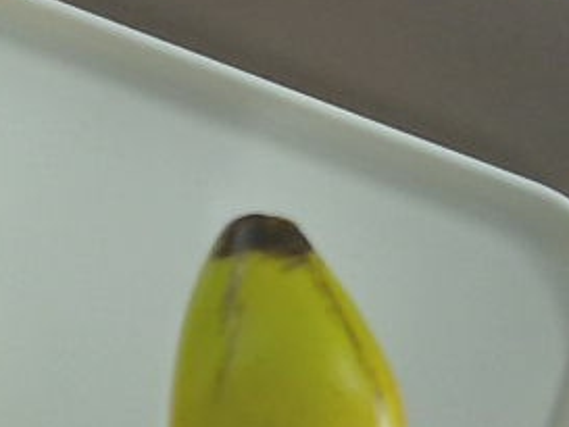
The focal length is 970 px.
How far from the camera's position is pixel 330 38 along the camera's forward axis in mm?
238

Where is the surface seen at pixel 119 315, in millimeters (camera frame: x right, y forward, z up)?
(-40, 234, -25)

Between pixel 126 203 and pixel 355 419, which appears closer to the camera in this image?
pixel 355 419

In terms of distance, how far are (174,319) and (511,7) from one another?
0.113 m

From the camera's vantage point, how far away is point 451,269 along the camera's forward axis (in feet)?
0.776

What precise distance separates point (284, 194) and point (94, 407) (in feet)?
0.224

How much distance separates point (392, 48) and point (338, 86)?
0.053 ft

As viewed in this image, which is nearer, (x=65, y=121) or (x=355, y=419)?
(x=355, y=419)

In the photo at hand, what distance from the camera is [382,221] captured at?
23.6 cm

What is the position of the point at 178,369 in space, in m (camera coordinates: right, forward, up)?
(-0.016, 0.144, -0.023)

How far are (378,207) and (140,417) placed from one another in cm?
7.6

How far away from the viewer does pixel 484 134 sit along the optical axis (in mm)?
241

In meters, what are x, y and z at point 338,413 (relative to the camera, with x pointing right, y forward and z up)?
(0.007, 0.131, -0.026)

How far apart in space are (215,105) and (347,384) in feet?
0.373

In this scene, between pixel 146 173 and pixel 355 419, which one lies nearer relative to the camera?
pixel 355 419

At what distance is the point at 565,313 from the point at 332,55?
0.271 feet

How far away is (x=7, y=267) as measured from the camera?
23.2cm

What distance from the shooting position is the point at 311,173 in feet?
0.771

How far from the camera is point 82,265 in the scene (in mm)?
233

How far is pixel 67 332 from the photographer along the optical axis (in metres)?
0.233

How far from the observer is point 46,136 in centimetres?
23.2
